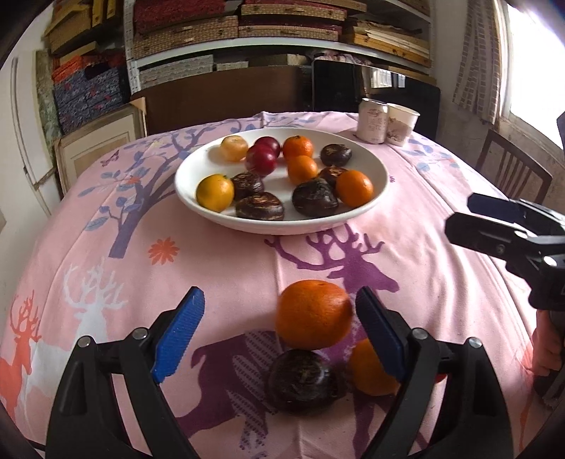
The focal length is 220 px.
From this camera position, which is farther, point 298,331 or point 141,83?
point 141,83

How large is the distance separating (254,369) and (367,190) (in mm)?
180

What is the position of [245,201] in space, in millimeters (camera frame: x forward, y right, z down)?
(187, -29, -27)

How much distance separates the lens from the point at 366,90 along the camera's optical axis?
0.925 meters

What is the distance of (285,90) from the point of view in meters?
0.947

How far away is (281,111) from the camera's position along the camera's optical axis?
101.3 cm

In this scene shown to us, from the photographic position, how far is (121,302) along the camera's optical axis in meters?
0.143

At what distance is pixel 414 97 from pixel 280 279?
1.481 m

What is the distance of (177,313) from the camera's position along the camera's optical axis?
8.3 cm

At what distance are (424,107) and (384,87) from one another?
1.219ft

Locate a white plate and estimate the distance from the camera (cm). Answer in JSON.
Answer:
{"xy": [283, 230], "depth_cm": 16.5}

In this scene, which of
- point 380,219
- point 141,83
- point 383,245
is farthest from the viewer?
point 141,83

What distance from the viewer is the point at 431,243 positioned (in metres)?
0.192

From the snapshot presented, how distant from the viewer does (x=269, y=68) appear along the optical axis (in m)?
0.863

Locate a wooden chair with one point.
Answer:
(512, 170)

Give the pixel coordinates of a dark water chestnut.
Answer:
(302, 381)

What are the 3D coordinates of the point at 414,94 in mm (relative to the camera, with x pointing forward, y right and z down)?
(964, 857, -879)

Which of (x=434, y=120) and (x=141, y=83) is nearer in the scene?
(x=141, y=83)

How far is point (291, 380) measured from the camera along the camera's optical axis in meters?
0.094

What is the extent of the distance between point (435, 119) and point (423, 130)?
164 millimetres
